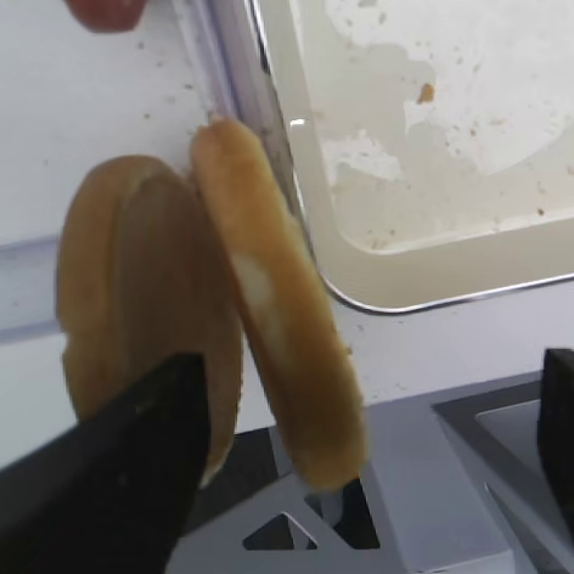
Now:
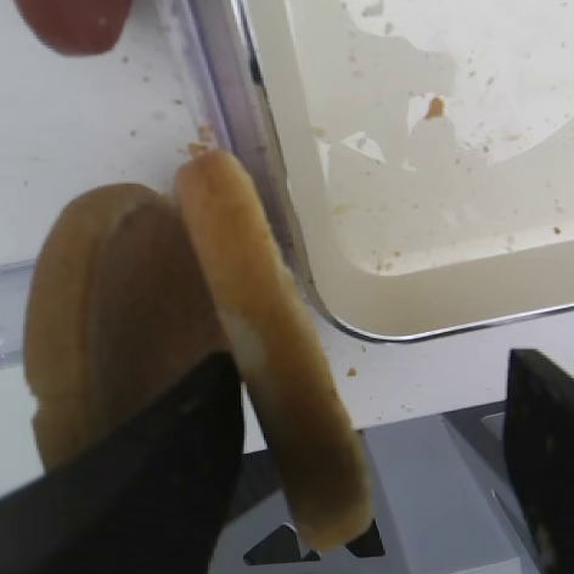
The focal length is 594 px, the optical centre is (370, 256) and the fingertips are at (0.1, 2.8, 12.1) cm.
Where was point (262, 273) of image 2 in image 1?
[269, 219]
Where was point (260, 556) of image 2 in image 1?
[258, 543]
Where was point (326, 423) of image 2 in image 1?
[326, 352]
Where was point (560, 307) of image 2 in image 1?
[540, 281]
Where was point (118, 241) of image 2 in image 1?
[137, 203]
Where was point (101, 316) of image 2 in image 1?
[124, 264]
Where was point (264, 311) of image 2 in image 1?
[272, 252]
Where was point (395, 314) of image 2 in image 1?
[391, 289]
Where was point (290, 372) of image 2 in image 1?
[294, 306]
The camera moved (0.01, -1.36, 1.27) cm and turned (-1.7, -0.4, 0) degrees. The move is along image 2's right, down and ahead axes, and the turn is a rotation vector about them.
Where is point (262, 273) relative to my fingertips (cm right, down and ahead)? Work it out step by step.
Same point in image 1: (269, 219)
Lens distortion: small
Corrected for the turn = (269, 219) rotated by (1.7, 0.4, 0) degrees = (273, 201)
Shift in y = 201 - 273 = -72 px
Pixels from centre = 201 - 256 = -55 px
Depth = (focal length * move down - pixels from centre * move ahead) / shift = (594 * (-1.36) - (-55) * 1.27) / (-72) = (-807.84 - (-69.85)) / (-72) = -737.99 / (-72) = 10.2 cm
Right of the camera = (x - centre x) * depth / focal length = (262 - 370) * 10.2 / 594 = -1.9 cm
Down from the camera = (y - centre y) * depth / focal length = (273 - 256) * 10.2 / 594 = 0.3 cm
Offset = (right, down, depth) - fingertips = (-1.9, 0.3, 10.2) - (0.1, 2.8, 12.1) = (-2.0, -2.5, -1.9) cm
Between the fingers? no
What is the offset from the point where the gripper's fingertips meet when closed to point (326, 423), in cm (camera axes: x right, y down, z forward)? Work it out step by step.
Same point in image 1: (326, 352)
Lens distortion: small
Corrected for the turn = (326, 352) rotated by (1.7, 0.4, 0) degrees = (330, 334)
Shift in y = 334 - 423 = -89 px
Pixels from centre = 334 - 256 = 78 px
Depth = (focal length * move down - pixels from centre * move ahead) / shift = (594 * (-1.36) - 78 * 1.27) / (-89) = (-807.84 - 99.06) / (-89) = -906.9 / (-89) = 10.2 cm
Right of the camera = (x - centre x) * depth / focal length = (326 - 370) * 10.2 / 594 = -0.8 cm
Down from the camera = (y - centre y) * depth / focal length = (423 - 256) * 10.2 / 594 = 2.9 cm
Offset = (right, down, depth) - fingertips = (-0.8, 2.9, 10.2) - (0.1, 2.8, 12.1) = (-0.9, 0.1, -1.9) cm
Between the fingers? yes
